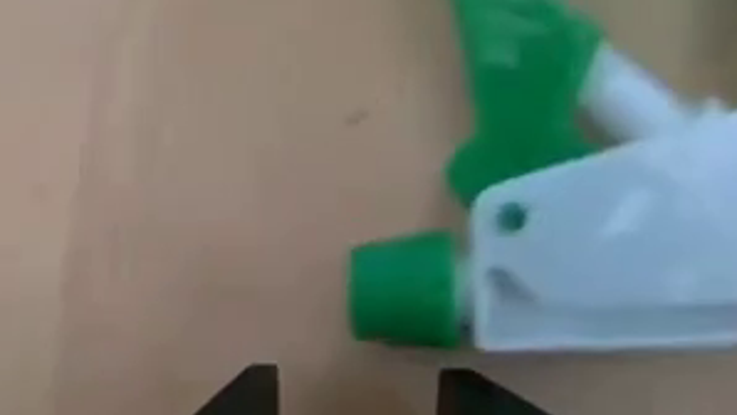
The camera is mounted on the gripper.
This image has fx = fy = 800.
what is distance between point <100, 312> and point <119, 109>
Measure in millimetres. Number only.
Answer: 30
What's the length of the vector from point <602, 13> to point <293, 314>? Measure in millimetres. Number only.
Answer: 60
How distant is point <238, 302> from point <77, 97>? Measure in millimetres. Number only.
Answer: 40
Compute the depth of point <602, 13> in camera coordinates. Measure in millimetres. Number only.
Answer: 116
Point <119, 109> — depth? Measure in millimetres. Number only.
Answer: 119
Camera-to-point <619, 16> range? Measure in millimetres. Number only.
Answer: 116
